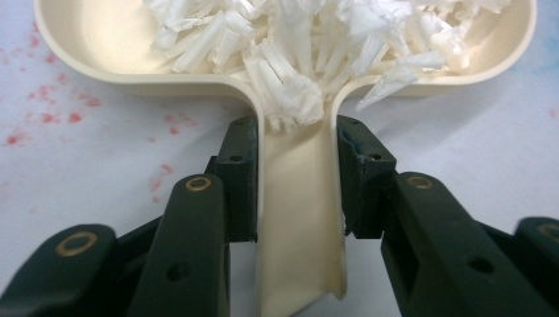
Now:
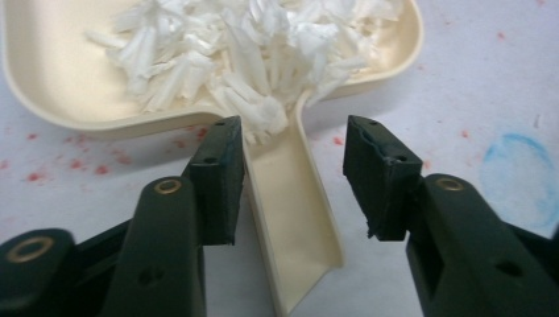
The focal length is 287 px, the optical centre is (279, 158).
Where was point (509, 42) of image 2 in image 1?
out of view
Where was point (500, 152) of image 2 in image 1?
out of view
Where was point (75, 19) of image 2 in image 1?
out of view
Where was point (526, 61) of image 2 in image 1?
out of view
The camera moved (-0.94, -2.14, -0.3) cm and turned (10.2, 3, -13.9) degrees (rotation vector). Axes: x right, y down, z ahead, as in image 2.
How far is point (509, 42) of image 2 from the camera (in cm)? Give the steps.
Same point in image 1: out of view, so can't triangulate
Depth ≈ 16.6 cm
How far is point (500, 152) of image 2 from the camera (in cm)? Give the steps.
Same point in image 1: out of view, so can't triangulate
Depth ≈ 14.6 cm
